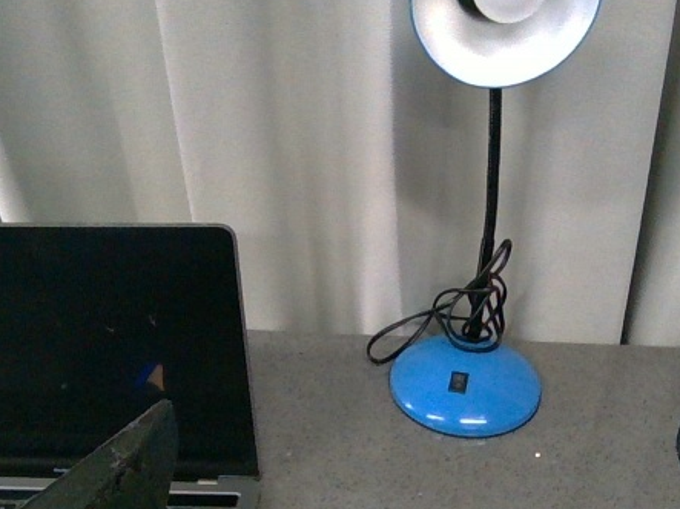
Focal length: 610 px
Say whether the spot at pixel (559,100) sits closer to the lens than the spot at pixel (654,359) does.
yep
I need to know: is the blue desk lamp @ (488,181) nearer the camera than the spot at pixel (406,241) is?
yep
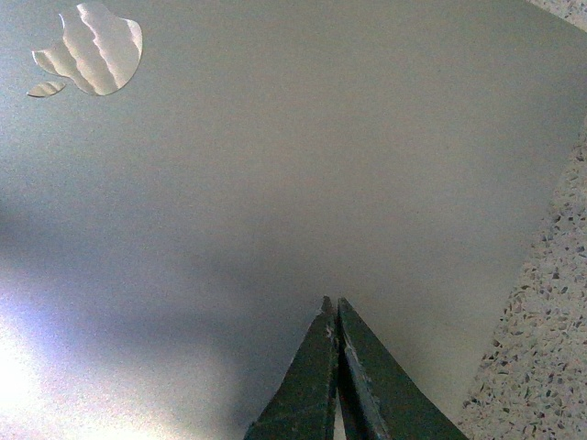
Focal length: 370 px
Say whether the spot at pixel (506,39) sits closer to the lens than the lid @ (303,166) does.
nope
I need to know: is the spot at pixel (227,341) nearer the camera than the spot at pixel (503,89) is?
yep
